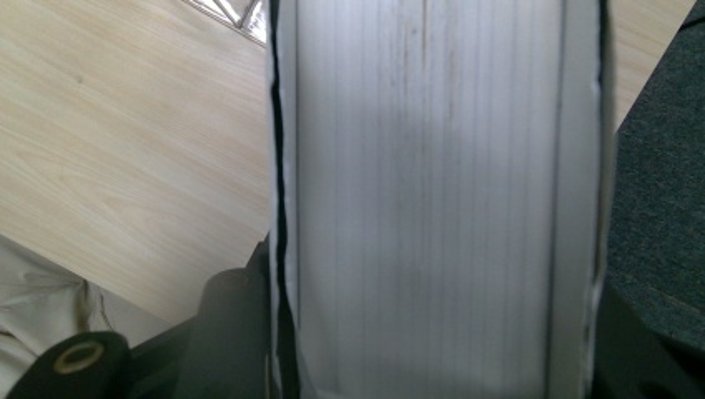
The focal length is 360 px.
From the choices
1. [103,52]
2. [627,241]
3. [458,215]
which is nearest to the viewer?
[458,215]

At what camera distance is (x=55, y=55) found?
0.950 feet

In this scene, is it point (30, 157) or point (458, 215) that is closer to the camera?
point (458, 215)

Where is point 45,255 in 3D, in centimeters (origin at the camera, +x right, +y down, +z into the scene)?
(-26.1, 4.8, 30.5)

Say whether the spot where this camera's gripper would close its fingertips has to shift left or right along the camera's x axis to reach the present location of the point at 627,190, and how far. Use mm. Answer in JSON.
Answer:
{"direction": "right", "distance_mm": 725}

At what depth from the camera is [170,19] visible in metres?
0.282

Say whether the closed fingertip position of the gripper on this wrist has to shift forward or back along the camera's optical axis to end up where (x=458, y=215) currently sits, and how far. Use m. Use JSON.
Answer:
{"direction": "back", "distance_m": 0.050}

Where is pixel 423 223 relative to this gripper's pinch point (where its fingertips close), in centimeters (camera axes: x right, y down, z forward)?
(0.4, -0.2, -5.0)

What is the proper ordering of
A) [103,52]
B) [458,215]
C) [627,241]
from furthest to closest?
[627,241]
[103,52]
[458,215]

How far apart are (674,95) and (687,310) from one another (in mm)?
575

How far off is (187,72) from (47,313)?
0.308m

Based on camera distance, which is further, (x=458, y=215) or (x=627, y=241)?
(x=627, y=241)

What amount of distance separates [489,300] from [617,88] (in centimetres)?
29.3

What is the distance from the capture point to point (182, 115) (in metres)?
0.289

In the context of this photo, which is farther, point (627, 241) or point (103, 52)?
point (627, 241)

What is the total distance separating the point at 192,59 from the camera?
28.4cm

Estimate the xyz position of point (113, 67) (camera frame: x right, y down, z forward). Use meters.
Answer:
(-0.191, -0.106, 0.288)

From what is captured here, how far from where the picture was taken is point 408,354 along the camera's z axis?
6.6 cm

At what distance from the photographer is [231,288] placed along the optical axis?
7.3 cm

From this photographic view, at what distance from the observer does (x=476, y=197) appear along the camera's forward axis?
0.061 m

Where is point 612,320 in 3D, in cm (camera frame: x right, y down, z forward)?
(4.6, 2.1, 6.3)

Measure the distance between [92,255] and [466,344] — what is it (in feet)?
1.115

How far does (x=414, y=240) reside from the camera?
0.063m

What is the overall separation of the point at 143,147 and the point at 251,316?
11.07 inches

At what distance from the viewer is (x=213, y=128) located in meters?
0.289

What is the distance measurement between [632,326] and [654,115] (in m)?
1.161

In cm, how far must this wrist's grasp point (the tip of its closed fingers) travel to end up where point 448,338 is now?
5.2
